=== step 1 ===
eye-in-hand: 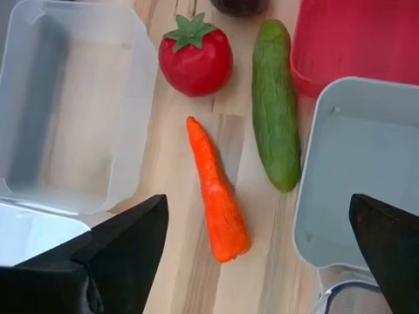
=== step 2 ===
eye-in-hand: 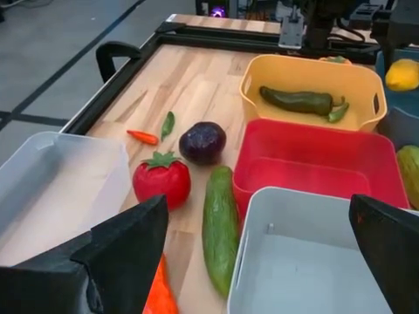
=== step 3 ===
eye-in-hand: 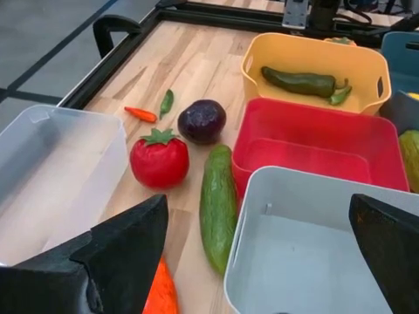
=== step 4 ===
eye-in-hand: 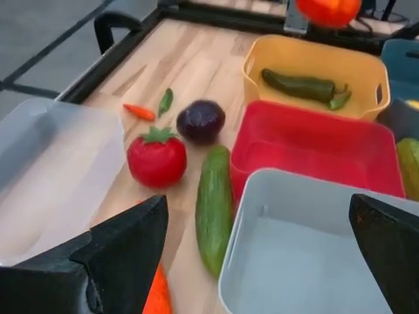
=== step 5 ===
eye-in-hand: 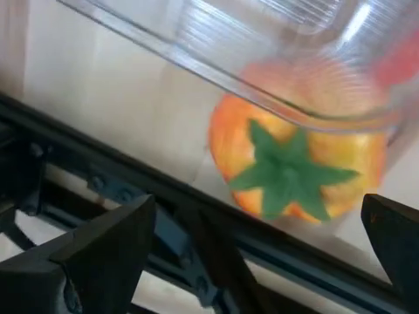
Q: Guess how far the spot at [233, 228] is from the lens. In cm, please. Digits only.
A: 18.5
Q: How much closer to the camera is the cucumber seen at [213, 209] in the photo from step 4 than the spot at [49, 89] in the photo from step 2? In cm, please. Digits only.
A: 195.9
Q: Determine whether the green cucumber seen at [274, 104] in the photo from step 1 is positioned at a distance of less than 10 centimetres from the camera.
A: no
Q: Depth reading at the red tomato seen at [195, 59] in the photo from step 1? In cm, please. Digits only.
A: 24.2
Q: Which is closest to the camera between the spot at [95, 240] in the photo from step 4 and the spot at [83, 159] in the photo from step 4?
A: spot at [95, 240] in the photo from step 4
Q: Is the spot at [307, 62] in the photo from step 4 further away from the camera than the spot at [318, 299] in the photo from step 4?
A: yes
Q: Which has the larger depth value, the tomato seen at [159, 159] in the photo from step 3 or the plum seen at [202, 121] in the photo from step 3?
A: plum
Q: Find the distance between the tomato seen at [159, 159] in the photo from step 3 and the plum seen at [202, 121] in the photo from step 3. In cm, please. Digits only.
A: 8.4
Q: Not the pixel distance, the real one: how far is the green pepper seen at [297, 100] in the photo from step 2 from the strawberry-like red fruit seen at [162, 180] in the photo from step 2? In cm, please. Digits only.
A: 28.4
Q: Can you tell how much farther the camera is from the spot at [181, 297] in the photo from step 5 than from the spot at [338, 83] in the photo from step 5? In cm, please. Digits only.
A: 10.7
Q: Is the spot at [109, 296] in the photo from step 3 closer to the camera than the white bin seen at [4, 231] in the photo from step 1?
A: yes
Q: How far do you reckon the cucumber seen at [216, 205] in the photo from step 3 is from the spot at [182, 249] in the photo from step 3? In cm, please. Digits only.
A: 6.2
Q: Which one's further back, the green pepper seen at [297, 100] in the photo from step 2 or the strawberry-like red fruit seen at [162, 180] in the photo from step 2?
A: green pepper
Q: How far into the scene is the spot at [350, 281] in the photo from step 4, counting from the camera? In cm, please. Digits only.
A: 27.7
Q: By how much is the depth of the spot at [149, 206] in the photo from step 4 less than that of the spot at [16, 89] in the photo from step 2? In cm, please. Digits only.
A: 216.6
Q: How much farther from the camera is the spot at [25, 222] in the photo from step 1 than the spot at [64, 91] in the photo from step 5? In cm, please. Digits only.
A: 11.2
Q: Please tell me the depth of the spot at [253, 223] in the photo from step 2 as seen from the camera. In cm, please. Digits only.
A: 28.3
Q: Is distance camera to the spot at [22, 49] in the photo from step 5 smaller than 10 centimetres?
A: no
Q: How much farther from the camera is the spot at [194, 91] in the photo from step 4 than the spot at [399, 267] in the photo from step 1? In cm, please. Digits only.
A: 41.6
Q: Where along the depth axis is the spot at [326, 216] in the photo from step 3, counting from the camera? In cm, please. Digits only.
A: 30.0
